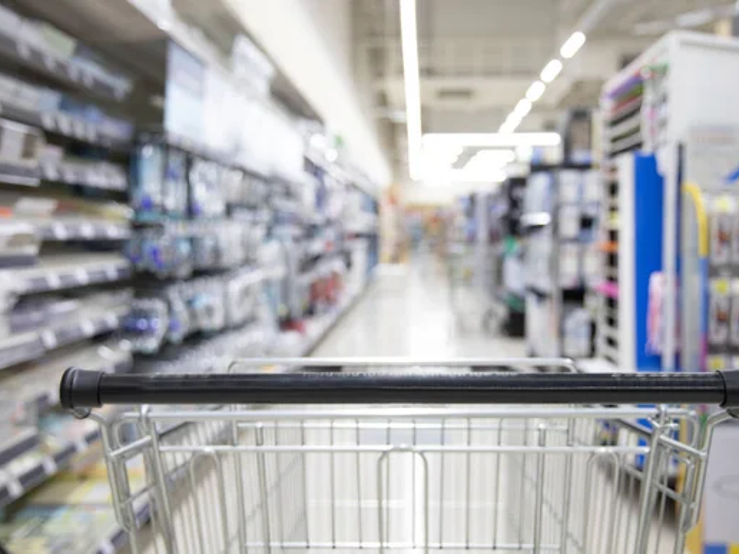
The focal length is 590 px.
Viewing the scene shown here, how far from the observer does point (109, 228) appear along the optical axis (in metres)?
2.62

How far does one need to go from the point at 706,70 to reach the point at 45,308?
302 centimetres

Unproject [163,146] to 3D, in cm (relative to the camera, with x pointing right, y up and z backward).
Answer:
(-104, 66, -301)

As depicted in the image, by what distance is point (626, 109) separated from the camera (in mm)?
3262

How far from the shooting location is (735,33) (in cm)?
439

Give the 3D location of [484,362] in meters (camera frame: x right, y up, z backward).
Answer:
(0.27, -0.20, -1.37)

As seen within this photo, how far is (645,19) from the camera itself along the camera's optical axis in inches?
409

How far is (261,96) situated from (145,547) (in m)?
3.29

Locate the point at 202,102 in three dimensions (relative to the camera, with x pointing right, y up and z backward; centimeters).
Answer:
(-92, 97, -329)

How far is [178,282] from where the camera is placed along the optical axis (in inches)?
129

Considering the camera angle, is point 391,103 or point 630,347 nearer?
point 630,347

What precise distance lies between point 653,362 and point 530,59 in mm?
10985

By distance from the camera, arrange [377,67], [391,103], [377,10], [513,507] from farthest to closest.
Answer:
1. [391,103]
2. [377,67]
3. [377,10]
4. [513,507]

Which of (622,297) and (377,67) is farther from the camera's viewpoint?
(377,67)

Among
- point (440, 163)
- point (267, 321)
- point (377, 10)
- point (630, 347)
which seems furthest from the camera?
point (440, 163)

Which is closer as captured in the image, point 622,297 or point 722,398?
point 722,398

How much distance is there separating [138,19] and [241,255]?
70.3 inches

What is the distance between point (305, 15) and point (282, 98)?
0.95 metres

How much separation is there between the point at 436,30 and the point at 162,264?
940 cm

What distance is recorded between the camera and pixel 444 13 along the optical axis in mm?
10766

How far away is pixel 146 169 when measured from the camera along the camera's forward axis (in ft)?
9.40

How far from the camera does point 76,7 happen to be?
2597mm

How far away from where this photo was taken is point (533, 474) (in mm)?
1495
